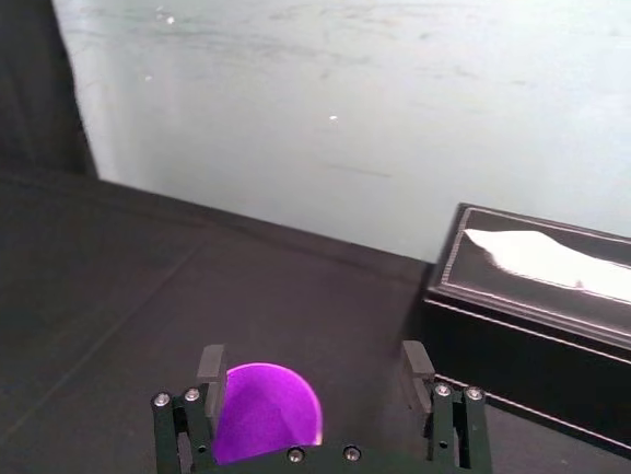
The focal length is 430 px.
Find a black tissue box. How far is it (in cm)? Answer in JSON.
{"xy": [527, 323], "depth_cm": 27.2}
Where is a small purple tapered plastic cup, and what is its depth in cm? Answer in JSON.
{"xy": [272, 413], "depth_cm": 25.1}
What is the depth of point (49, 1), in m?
0.78
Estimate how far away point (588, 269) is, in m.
0.29
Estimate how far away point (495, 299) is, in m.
0.28
